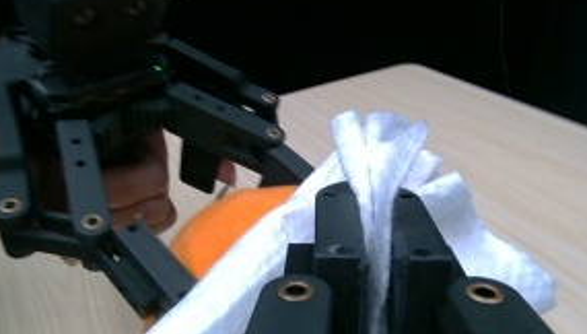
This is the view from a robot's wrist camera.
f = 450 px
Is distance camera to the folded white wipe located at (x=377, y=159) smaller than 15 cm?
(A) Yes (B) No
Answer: A
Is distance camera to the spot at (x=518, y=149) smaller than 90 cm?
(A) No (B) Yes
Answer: B
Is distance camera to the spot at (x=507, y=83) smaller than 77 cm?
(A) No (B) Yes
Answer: A
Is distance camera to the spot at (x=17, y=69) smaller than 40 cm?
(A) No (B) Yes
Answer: B
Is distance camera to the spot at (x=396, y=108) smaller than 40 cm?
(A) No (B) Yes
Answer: A
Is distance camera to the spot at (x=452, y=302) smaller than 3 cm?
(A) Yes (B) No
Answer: B
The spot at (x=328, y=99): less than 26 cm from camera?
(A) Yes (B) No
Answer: B
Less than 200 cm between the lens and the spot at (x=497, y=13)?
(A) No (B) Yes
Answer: B
